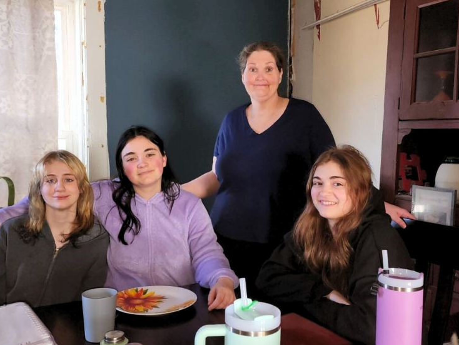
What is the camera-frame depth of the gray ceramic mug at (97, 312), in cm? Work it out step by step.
Edge pixels: (99, 288), (99, 343)
Actual size across the view ≈ 10.9 cm
Size in pixels = 343 - 288 = 55 px
Focal length ≈ 430 px
Depth = focal length * actual size / size in pixels = 430 * 10.9 / 55 = 85.2 cm
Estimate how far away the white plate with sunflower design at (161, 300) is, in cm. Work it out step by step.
Edge pixels: (116, 303), (197, 298)
Actual size across the view ≈ 19.7 cm
Size in pixels = sqrt((197 - 116)^2 + (303 - 298)^2) = 81 px
Depth = focal length * actual size / size in pixels = 430 * 19.7 / 81 = 104.6 cm
